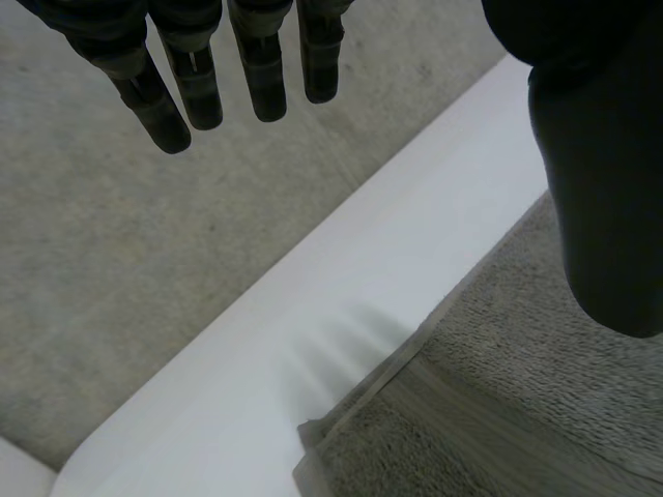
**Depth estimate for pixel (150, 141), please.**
approx. 51.5 cm

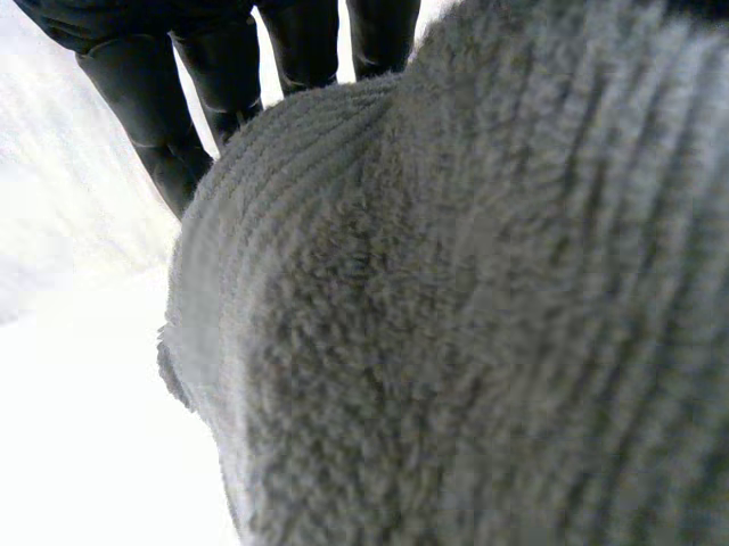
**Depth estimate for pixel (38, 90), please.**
approx. 53.9 cm

